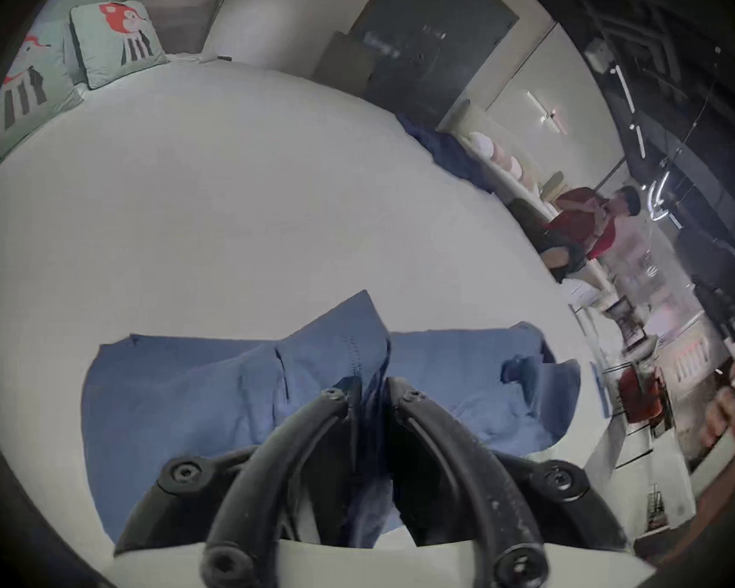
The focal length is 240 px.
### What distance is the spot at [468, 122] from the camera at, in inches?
85.9 in.

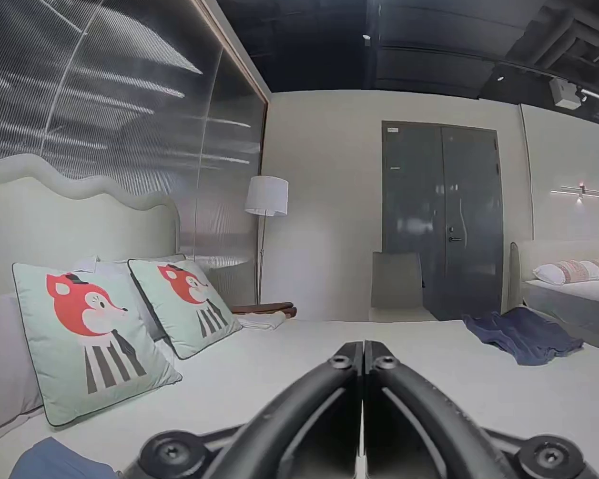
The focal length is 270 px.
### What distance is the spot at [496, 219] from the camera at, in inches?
97.9 in.

